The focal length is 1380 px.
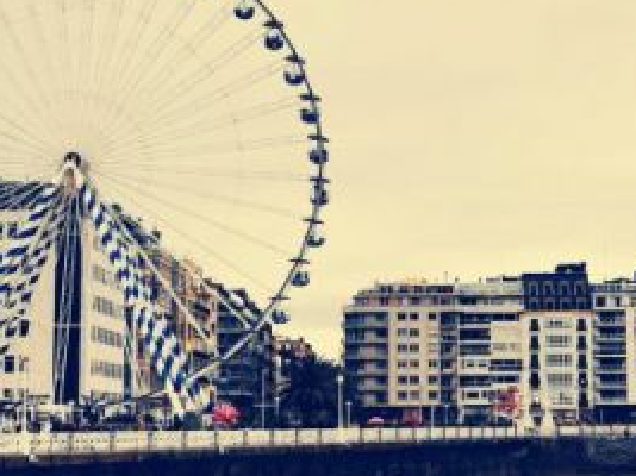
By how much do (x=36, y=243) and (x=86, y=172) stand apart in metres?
4.63

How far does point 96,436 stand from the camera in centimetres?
6482

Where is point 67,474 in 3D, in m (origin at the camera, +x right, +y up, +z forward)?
(-11.15, -10.58, 61.70)

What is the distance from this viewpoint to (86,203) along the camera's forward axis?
204 ft

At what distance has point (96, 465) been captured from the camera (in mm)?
64267

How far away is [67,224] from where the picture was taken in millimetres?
63980

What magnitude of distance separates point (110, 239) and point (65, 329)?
8050mm

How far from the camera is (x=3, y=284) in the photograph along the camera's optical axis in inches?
2455

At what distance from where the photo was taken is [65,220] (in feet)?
210

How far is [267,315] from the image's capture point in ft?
216

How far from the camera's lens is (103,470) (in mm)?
64810

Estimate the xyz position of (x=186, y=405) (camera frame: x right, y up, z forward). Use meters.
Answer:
(-5.85, -7.51, 61.80)

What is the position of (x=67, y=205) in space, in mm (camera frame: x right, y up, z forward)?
(-11195, 1427, 62469)

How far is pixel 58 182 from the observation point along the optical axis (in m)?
60.7
